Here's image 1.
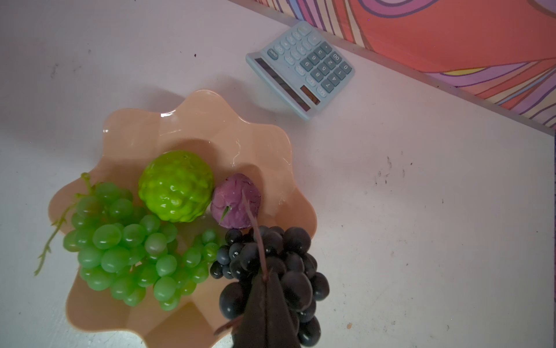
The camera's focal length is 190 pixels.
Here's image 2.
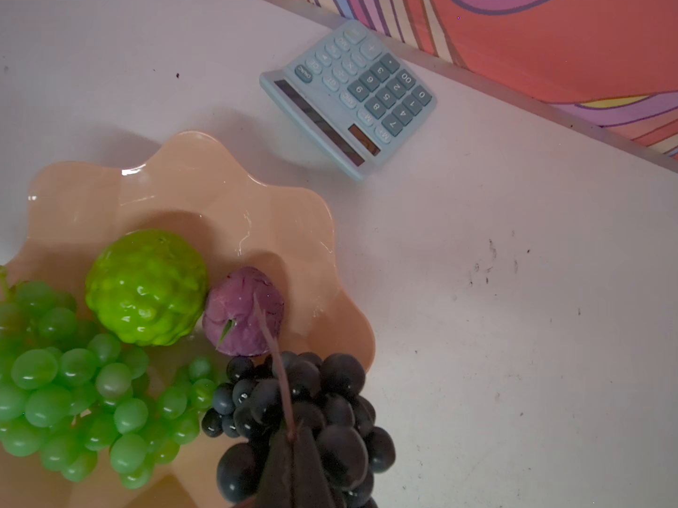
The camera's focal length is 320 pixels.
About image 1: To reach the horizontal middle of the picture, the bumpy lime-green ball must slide right.
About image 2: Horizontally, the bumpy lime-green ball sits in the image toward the left.
